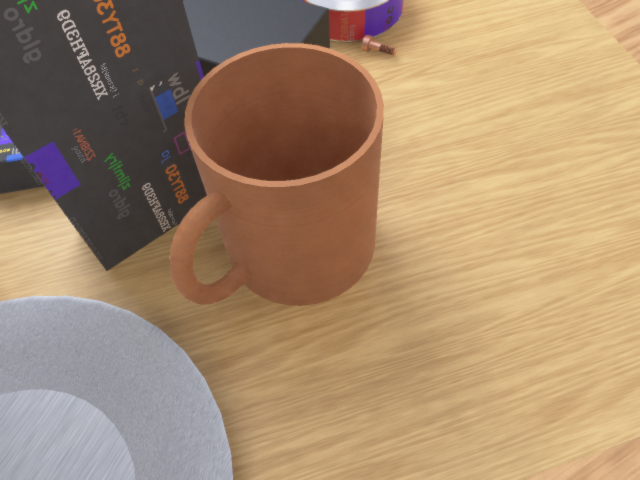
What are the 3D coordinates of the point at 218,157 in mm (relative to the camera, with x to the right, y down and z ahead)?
(-52, -43, 295)

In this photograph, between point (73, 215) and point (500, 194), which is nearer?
point (73, 215)

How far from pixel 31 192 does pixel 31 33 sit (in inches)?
6.93

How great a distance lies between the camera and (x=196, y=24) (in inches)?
13.84

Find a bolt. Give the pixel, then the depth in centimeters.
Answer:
(376,46), 41.7 centimeters

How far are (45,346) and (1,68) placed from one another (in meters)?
0.146

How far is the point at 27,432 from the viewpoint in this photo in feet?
0.917

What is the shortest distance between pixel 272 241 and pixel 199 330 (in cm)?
8.1

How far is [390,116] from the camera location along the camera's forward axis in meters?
0.389

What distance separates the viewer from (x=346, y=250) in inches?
11.13

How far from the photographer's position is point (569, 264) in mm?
321

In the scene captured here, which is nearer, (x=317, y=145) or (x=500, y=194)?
(x=317, y=145)

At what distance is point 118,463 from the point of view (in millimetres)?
270

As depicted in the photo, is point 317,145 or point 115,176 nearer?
point 115,176

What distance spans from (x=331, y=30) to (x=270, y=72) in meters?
0.159

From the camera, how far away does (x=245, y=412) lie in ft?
0.932

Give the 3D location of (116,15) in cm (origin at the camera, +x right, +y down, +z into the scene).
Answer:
(-8.3, -9.2, 23.4)

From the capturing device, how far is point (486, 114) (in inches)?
15.19
